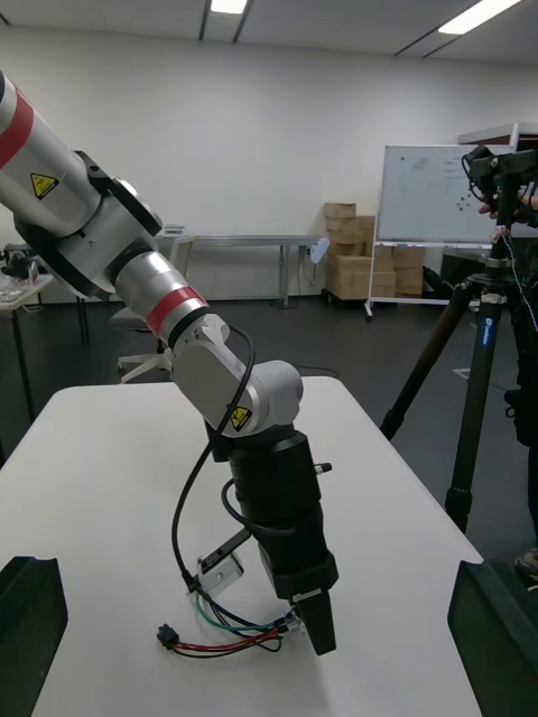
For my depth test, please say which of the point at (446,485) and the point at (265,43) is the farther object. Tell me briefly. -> Probably the point at (265,43).
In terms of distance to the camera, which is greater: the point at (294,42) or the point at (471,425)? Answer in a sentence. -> The more distant is the point at (294,42).
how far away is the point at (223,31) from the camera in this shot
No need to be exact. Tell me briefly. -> 3.9 meters or so.
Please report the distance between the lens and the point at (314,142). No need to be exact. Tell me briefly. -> 4.5 meters from the camera.
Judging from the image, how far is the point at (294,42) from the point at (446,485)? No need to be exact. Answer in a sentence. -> I'd say 4.2 meters.
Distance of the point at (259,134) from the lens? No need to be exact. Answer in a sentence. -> I'd say 4.4 meters.
